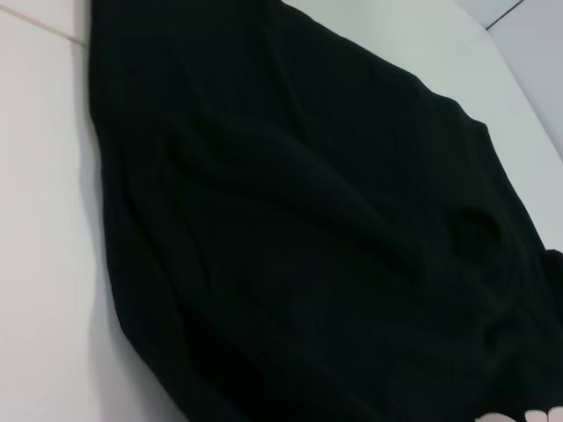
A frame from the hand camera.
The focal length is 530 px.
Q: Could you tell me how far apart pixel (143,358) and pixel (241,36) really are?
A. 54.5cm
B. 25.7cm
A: B
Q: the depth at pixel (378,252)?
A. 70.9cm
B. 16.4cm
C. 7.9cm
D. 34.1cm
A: D
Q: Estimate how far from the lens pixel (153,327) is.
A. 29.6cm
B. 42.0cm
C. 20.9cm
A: C
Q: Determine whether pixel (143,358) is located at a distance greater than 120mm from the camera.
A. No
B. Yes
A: B
